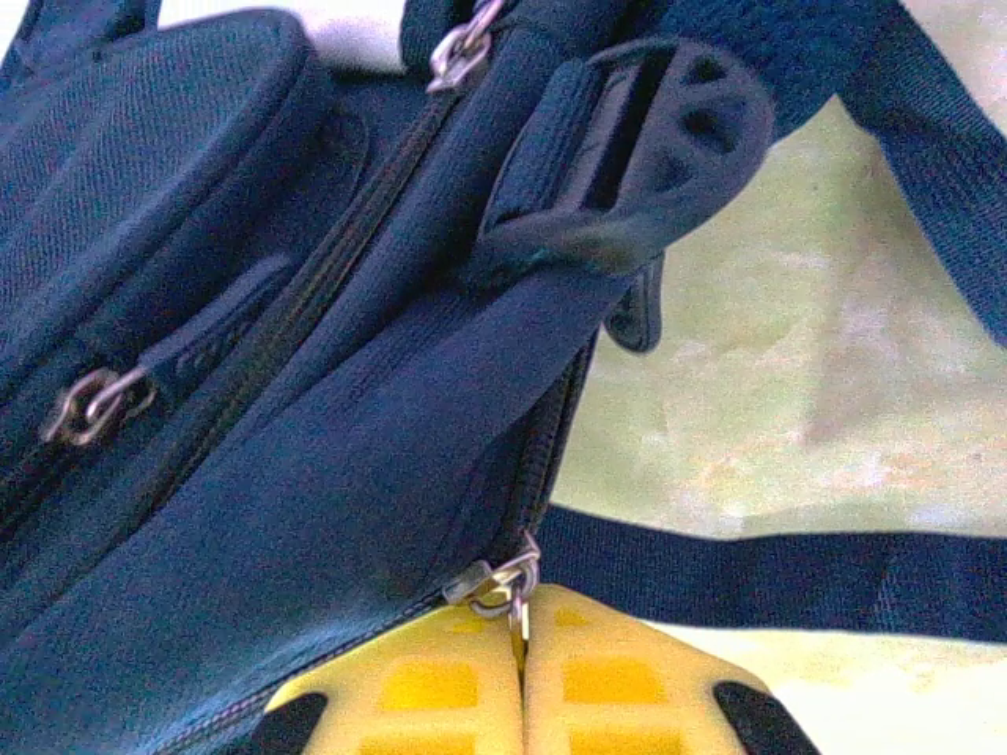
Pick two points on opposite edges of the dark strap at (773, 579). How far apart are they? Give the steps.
Physical span ≈ 2.4 cm
Opposite edges: (770, 629), (776, 536)
Span in the image = √((776 - 770)² + (629 - 536)²) = 93 px
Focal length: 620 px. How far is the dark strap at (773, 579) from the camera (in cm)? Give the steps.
Distance from the camera = focal length × physical span / span in the image = 620 × 2.4 / 93 = 16.0 cm
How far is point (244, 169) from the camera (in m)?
0.10
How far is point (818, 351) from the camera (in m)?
0.17
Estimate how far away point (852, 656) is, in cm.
15.4
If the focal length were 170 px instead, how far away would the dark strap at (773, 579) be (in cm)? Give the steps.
Distance from the camera = focal length × physical span / span in the image = 170 × 2.4 / 93 = 4.4 cm
